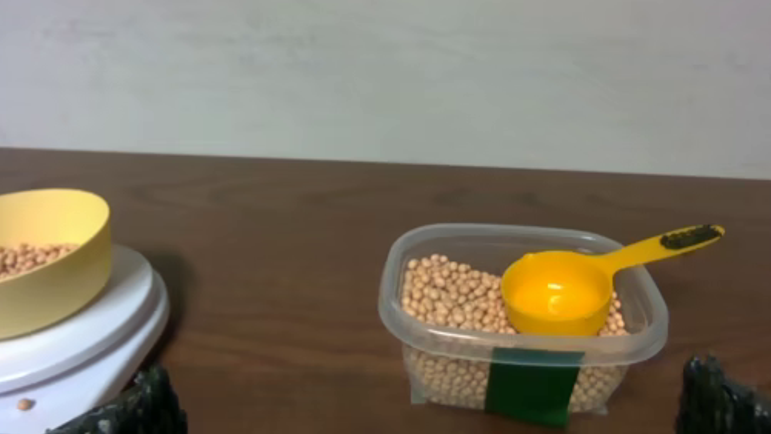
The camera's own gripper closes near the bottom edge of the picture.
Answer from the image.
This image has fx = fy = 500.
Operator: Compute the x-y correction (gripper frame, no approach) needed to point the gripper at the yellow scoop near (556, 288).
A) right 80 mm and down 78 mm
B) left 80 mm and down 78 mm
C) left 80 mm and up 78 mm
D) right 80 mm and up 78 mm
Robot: A
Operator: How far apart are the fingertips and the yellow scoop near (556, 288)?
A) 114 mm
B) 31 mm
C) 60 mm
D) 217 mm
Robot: D
